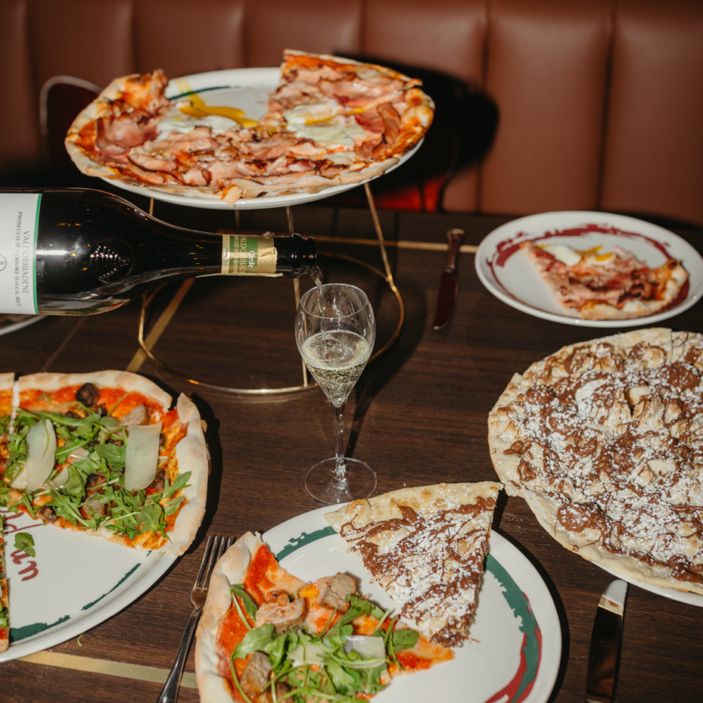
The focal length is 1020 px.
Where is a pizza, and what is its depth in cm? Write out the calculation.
Location: (245, 151)
Edges: (68, 148), (431, 117)
Apparent size = sqrt((431 - 68)**2 + (148 - 117)**2) = 364 px
Real size ~ 35.5 cm
Depth = focal length * real size / apparent size = 1020 * 35.5 / 364 = 99.5 cm
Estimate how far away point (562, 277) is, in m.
1.040
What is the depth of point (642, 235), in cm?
109.8
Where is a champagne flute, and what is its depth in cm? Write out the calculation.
Location: (338, 374)
Edges: (333, 283), (340, 500)
Apparent size = sqrt((340 - 333)**2 + (500 - 283)**2) = 217 px
Real size ~ 17.0 cm
Depth = focal length * real size / apparent size = 1020 * 17.0 / 217 = 79.9 cm
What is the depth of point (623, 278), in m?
1.040
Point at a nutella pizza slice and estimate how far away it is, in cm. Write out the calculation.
Location: (426, 550)
Edges: (388, 493), (468, 635)
Apparent size = sqrt((468 - 388)**2 + (635 - 493)**2) = 163 px
Real size ~ 12.2 cm
Depth = focal length * real size / apparent size = 1020 * 12.2 / 163 = 76.3 cm
